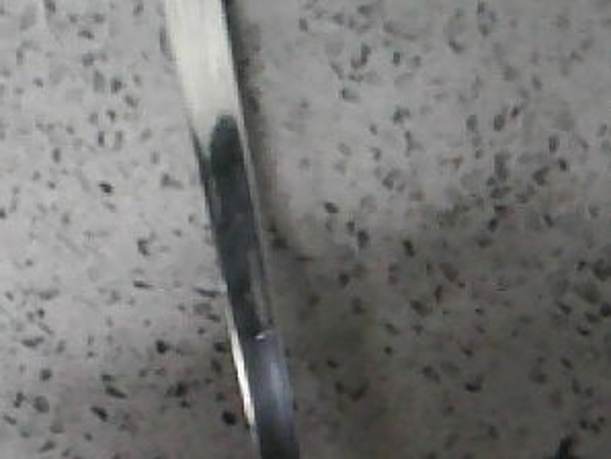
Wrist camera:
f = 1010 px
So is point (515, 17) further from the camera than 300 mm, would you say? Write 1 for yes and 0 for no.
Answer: 0
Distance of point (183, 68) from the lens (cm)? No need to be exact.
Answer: About 15 cm from the camera.
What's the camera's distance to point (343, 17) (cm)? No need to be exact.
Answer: Roughly 15 cm from the viewpoint.
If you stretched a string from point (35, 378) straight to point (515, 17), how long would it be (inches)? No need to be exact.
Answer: Just about 3 in.
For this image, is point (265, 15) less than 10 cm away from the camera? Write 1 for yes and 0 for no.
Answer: 0
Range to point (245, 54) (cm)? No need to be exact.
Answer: Point (245, 54) sits about 15 cm away.
